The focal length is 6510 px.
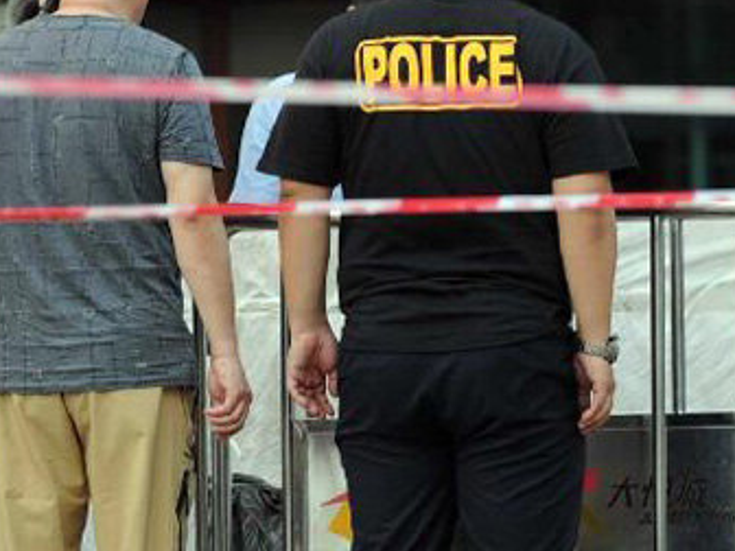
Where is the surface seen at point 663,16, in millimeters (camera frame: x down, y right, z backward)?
(-1545, 1766, -38813)

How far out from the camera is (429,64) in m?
12.3

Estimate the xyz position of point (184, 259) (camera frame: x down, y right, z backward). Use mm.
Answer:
(-32, -351, -12523)

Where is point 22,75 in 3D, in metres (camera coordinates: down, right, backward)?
(-0.39, -0.66, -12.54)

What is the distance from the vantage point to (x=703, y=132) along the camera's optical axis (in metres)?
38.5

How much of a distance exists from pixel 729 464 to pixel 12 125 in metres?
1.62

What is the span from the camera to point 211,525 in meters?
13.6

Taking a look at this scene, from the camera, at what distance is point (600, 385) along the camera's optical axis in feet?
40.2

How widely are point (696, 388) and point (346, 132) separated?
1721mm

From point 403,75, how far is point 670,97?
2755 millimetres

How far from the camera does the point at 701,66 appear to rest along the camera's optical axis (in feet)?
127

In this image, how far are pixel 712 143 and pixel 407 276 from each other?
26.1 m

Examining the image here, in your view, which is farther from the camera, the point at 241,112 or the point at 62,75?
the point at 241,112

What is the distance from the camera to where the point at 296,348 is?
12.6m

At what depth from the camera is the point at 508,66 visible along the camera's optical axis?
12250 millimetres

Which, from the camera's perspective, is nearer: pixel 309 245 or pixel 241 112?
pixel 309 245

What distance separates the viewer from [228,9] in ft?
132

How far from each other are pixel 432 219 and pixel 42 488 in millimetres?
1029

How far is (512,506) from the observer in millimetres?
12281

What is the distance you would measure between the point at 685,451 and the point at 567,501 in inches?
33.2
